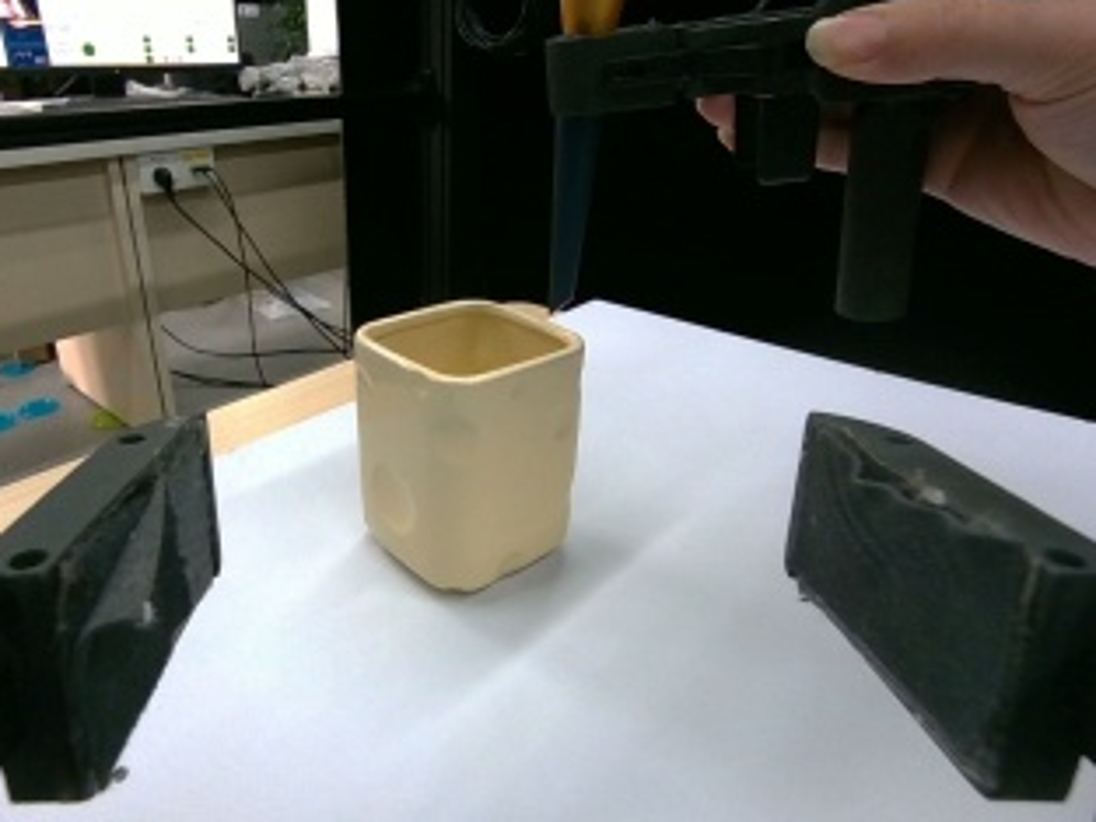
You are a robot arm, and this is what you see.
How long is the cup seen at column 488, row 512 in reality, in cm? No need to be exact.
14 cm
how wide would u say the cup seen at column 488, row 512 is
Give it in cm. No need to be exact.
10 cm
